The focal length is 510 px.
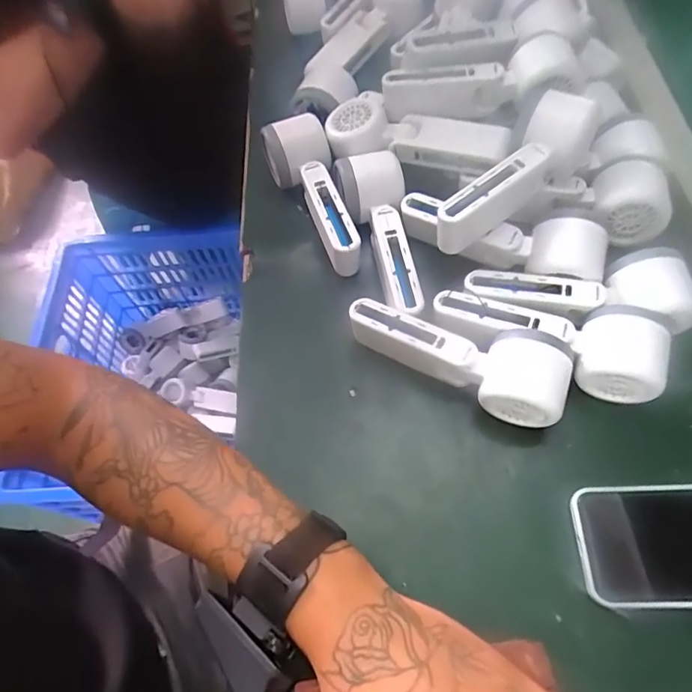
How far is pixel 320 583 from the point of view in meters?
0.276

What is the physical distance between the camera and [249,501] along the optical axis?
30.2 cm

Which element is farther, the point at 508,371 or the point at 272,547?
the point at 508,371

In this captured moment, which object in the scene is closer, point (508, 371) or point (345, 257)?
point (508, 371)

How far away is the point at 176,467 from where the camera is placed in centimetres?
31.1

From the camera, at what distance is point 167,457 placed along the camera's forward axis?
0.314m

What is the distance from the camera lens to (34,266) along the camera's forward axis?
4.249 feet

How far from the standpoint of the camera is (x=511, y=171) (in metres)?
0.384

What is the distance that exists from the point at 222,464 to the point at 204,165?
0.727 m

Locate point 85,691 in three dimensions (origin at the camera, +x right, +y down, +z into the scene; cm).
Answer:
(-18.0, 23.8, 35.3)

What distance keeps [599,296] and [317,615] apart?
292mm

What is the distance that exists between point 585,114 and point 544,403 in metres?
0.229

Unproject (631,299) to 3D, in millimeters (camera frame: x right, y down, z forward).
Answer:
(213, -35, 381)

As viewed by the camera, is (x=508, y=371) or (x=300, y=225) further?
(x=300, y=225)

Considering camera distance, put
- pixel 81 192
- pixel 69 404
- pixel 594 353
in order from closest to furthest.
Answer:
pixel 69 404
pixel 594 353
pixel 81 192

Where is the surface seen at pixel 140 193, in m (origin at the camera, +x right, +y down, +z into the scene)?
(-0.404, -0.299, 1.007)

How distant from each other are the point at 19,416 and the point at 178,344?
2.351 ft

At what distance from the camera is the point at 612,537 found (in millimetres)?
341

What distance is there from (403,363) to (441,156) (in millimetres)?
188

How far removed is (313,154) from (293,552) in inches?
13.05

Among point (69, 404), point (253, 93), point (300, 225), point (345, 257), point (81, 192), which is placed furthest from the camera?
point (81, 192)

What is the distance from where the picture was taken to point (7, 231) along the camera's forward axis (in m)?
1.348

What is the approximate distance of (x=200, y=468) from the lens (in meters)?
0.312
